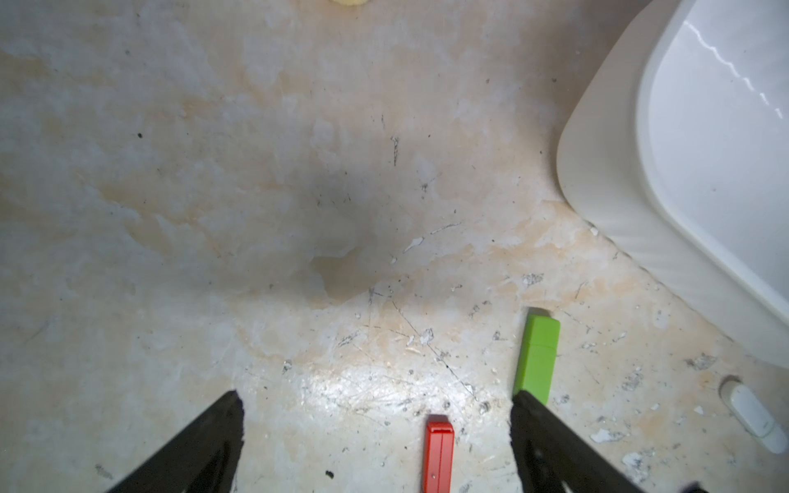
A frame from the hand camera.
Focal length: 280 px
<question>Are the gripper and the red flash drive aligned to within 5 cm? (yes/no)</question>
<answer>no</answer>
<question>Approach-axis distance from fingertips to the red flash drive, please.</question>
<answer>About 3.9 cm.</answer>
